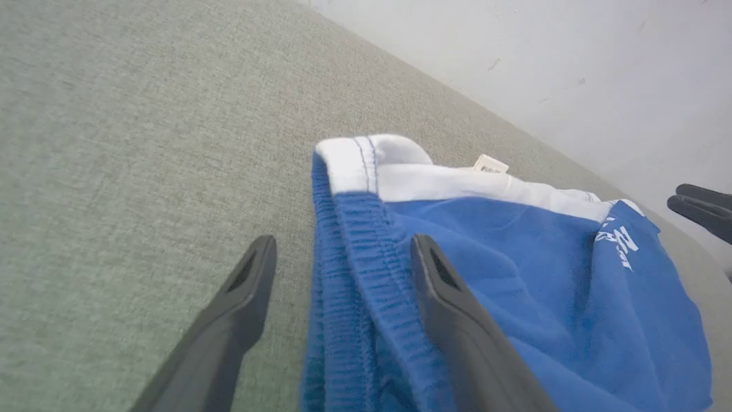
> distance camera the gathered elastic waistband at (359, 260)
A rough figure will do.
About 10 cm.
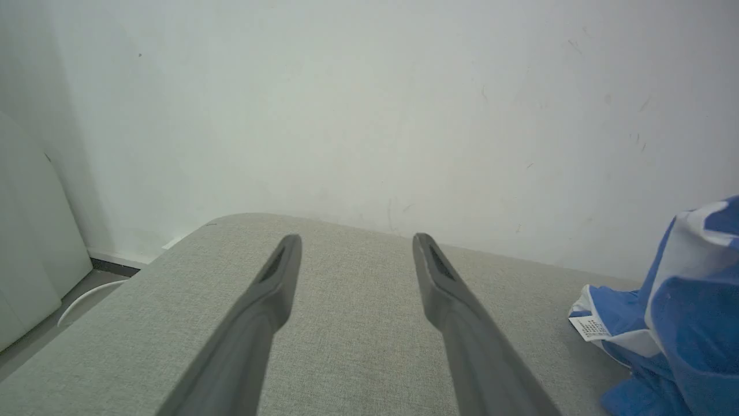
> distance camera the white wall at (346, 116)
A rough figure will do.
About 53 cm.
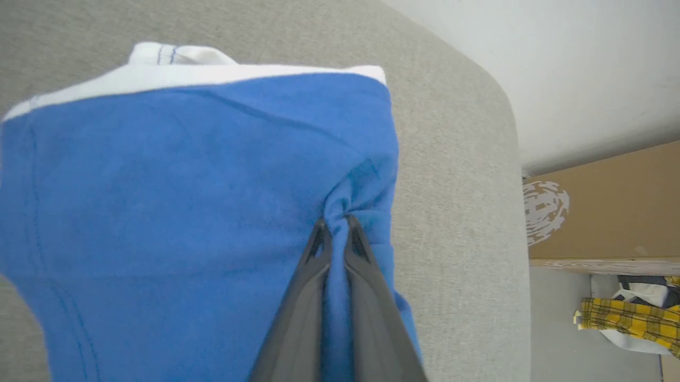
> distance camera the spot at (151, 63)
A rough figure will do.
About 14 cm.
